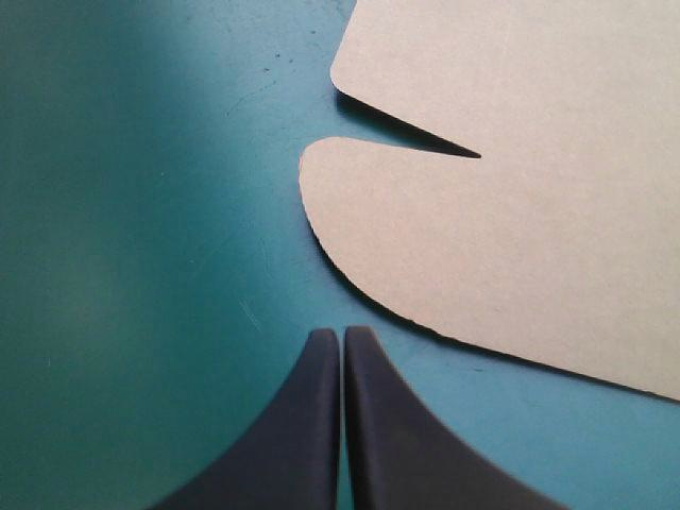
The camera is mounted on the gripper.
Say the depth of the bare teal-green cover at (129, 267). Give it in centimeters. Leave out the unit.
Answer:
28.1
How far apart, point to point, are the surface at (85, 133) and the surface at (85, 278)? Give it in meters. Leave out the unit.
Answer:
0.101
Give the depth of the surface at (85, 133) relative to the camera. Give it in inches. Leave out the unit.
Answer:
13.0
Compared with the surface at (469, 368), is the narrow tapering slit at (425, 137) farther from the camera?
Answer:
yes
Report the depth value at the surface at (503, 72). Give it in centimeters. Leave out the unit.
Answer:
31.5
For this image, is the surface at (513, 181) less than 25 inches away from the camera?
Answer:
yes
